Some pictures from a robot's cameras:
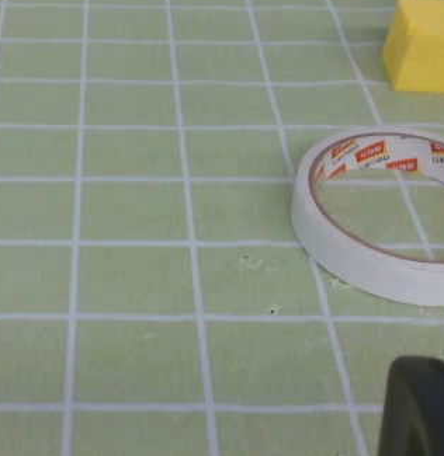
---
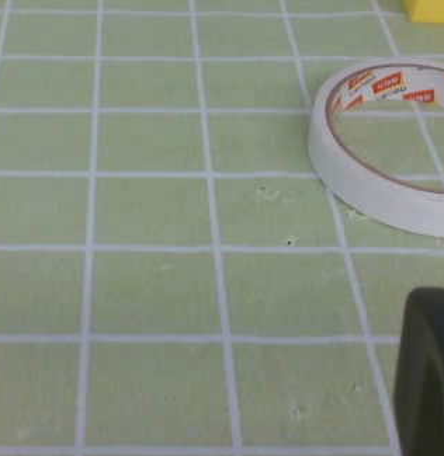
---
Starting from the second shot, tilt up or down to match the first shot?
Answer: Up.
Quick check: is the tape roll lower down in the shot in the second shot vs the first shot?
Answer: No.
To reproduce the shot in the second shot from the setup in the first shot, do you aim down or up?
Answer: Down.
